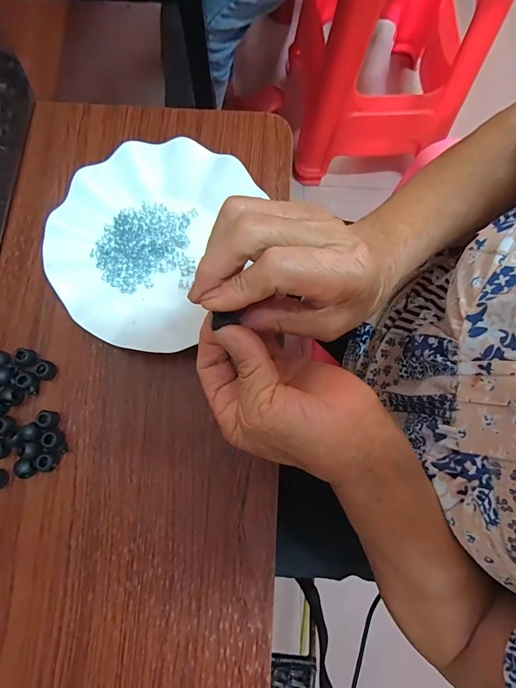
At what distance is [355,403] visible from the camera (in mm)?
194

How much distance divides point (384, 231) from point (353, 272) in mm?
88

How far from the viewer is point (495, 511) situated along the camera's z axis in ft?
0.65

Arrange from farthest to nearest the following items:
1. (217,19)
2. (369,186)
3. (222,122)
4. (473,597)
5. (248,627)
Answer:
(369,186), (217,19), (222,122), (248,627), (473,597)

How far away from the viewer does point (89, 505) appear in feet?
0.89

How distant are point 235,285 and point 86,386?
0.613ft

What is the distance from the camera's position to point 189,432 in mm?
283

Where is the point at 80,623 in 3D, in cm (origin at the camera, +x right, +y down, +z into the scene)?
(-13.1, 20.6, 25.1)

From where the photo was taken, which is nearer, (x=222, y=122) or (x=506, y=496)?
(x=506, y=496)

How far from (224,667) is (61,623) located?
12.3cm

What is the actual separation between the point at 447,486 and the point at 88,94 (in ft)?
4.39

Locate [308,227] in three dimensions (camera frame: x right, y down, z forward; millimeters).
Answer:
(25, -57, 179)

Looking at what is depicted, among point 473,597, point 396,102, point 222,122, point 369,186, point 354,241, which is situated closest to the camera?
point 354,241

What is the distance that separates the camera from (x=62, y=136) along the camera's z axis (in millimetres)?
350

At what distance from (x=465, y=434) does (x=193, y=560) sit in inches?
8.32

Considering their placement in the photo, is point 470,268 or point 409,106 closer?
point 470,268

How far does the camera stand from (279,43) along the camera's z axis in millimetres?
1168

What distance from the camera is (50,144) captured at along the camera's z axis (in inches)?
13.82

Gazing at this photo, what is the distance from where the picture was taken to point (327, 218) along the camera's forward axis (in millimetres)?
189

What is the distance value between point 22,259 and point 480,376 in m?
0.38

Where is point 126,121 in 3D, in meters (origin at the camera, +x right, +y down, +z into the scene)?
(-0.129, -0.216, 0.355)

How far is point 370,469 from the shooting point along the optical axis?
185 millimetres

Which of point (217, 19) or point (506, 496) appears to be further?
point (217, 19)
